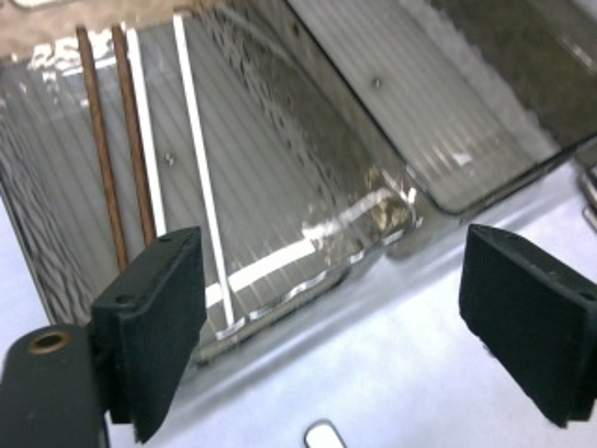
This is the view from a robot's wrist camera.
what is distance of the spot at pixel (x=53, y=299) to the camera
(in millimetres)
The spot at pixel (x=53, y=299) sits about 160 mm away.
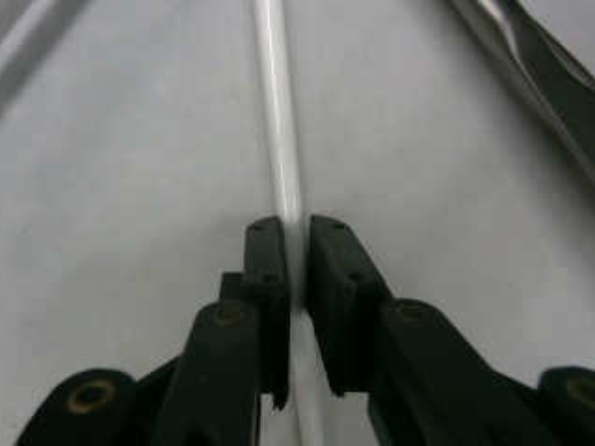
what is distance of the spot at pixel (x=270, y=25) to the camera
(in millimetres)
The spot at pixel (x=270, y=25) sits about 107 mm away.
